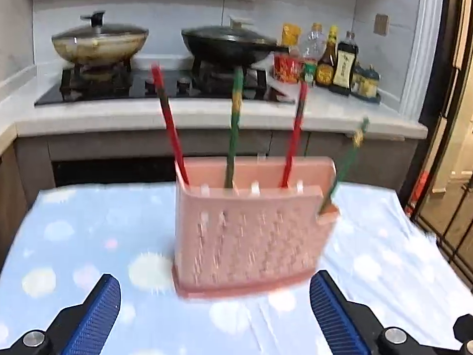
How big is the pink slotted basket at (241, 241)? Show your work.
True span: about 15.8 cm
Edges: (256, 157), (256, 292)
Span in the image = 292 - 157 = 135 px
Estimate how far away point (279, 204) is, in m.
0.28
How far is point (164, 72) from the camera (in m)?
1.09
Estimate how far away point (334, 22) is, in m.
1.22
